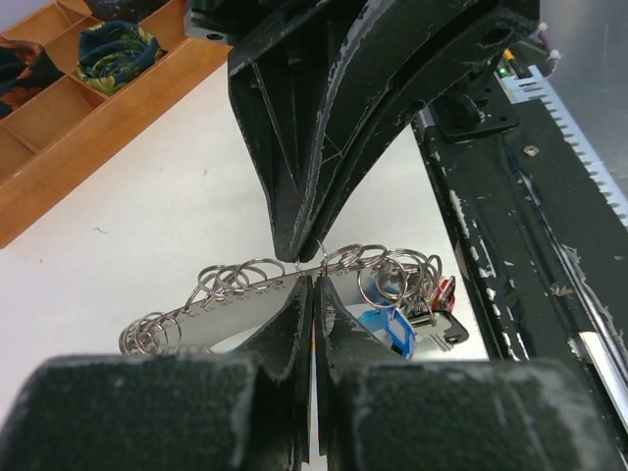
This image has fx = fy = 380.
Query: Which sits in front relative to the camera, point (156, 165) or point (364, 276)? Reply in plain English.
Result: Between point (156, 165) and point (364, 276), the lens is nearest to point (364, 276).
Query: Which sits in front relative to the camera, point (379, 206) or point (77, 175)? Reply in plain English.
Result: Between point (379, 206) and point (77, 175), the lens is nearest to point (379, 206).
Query: Estimate depth: point (227, 202). A rough figure will do. Reply in plain English.
Result: The z-distance from the camera to point (227, 202) is 35 centimetres.
Query: Can you tell how far point (173, 276) is from the camera? A rough figure will do. Reply in plain English.
Result: The z-distance from the camera to point (173, 276) is 32 centimetres.
Query: How far is point (504, 111) from where the picture was taken? A rough figure will do. Reply in plain English.
Result: In camera coordinates, point (504, 111) has a depth of 35 centimetres.
